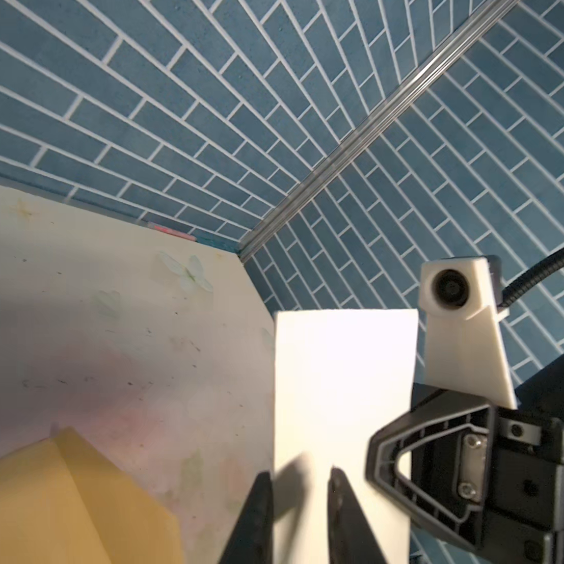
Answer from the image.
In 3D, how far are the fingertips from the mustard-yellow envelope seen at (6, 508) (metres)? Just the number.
0.273

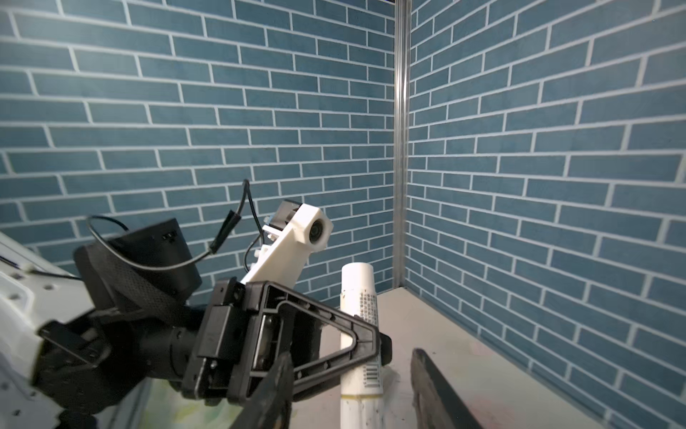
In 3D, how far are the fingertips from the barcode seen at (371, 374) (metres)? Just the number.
0.054

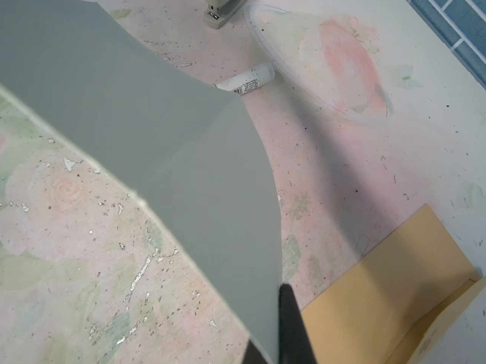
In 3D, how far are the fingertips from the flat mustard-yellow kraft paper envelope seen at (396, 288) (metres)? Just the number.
0.269

